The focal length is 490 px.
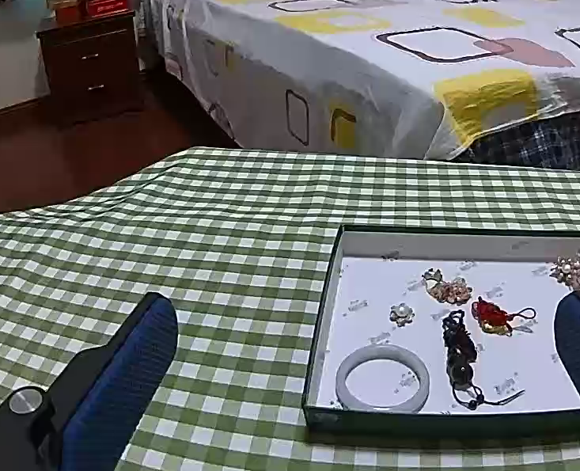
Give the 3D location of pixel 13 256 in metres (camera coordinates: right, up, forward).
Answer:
(-0.330, -0.035, 0.515)

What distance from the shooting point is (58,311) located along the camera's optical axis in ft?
1.47

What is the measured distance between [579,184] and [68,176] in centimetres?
171.5

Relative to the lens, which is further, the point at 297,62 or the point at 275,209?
the point at 297,62

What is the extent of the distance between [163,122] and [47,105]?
808 mm

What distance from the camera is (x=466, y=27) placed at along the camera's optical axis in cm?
98.5

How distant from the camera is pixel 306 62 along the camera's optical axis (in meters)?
0.95

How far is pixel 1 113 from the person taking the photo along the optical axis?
222.7 centimetres

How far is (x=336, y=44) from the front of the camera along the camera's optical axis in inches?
34.13

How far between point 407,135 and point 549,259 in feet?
1.13

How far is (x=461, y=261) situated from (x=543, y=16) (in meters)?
1.08

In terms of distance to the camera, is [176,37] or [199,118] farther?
[199,118]

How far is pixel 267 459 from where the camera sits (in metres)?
0.32

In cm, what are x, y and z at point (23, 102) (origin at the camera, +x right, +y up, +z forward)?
(-145.5, 64.0, 226.8)

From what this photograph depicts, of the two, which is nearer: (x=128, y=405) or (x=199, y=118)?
(x=128, y=405)

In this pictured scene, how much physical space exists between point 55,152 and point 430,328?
6.392 feet

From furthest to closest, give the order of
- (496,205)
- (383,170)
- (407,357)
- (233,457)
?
1. (383,170)
2. (496,205)
3. (407,357)
4. (233,457)

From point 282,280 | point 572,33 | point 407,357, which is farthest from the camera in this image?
point 572,33

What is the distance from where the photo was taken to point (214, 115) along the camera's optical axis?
62.67 inches

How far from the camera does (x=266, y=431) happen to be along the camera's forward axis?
337mm

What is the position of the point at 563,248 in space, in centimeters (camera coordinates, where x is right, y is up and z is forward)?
(27.2, -2.0, 43.6)

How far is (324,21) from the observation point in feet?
3.43

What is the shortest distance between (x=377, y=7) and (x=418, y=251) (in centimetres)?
95.5
